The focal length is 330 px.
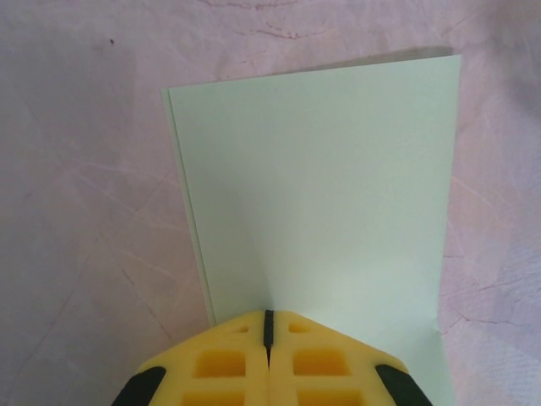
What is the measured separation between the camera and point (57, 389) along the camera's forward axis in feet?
0.22

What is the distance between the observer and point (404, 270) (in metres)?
0.12

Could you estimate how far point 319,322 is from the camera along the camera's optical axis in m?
0.11

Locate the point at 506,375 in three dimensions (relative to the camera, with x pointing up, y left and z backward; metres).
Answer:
(-0.114, -0.161, -0.220)

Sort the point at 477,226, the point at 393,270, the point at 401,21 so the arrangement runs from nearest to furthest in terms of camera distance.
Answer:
the point at 401,21, the point at 393,270, the point at 477,226

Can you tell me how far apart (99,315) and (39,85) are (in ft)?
0.15

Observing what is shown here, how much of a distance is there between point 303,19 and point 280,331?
7.2cm

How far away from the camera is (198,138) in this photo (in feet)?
0.23

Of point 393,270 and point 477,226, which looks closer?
point 393,270

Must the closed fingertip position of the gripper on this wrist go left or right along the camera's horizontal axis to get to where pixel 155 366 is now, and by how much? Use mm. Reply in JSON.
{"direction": "left", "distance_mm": 22}

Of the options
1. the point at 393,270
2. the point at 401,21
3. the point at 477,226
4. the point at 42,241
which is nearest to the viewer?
the point at 42,241

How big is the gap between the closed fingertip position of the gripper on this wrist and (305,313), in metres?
0.01

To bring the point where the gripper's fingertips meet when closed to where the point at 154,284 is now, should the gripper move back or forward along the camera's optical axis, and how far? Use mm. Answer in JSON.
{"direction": "back", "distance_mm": 19}

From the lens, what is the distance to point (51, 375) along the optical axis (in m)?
0.07

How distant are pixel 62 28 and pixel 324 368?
0.08 meters

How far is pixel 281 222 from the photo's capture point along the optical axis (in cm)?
8.8

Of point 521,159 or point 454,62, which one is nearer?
point 454,62

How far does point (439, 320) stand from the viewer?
149 millimetres

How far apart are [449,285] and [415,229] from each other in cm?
4.5

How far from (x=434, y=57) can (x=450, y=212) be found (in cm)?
6.0

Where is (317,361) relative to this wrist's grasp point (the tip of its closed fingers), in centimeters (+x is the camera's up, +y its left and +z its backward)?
(0.1, -1.0, 2.2)

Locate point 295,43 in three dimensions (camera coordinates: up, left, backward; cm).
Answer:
(3.7, -0.7, -7.6)

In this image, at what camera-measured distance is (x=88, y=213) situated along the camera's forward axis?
6.3cm

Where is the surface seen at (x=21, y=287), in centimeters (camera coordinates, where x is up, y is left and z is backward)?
(-1.5, 4.5, -6.0)

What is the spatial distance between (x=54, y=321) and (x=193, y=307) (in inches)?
1.14

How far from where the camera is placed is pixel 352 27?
0.274 ft
